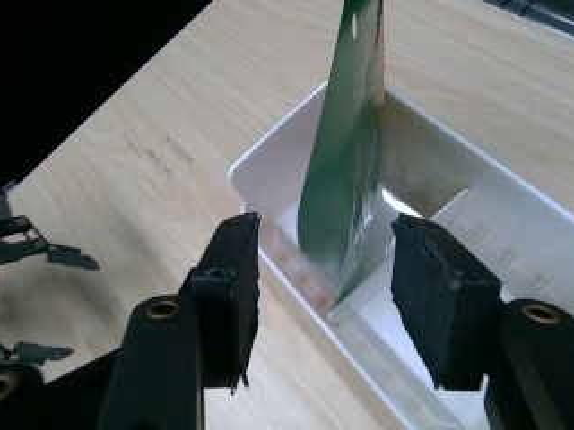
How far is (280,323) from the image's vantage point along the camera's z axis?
1.062 feet

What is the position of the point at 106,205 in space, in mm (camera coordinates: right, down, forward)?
(-196, -11, 423)

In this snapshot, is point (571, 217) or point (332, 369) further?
point (332, 369)

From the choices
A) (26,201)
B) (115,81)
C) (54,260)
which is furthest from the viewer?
(115,81)

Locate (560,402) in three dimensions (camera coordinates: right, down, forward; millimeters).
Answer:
(35, 24, 50)

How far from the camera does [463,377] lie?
0.07m

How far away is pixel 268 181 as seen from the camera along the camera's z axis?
30.8 cm

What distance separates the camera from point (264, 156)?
0.29m

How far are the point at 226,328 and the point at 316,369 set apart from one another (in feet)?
0.83

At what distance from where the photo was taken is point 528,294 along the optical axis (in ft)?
0.91

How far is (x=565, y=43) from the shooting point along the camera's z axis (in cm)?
34.1

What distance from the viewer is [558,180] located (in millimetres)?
305

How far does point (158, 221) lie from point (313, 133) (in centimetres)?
18.9

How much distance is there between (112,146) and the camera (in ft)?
1.48

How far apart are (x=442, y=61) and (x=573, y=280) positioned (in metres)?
0.23

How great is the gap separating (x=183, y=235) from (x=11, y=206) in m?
0.24

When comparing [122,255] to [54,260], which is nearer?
[54,260]
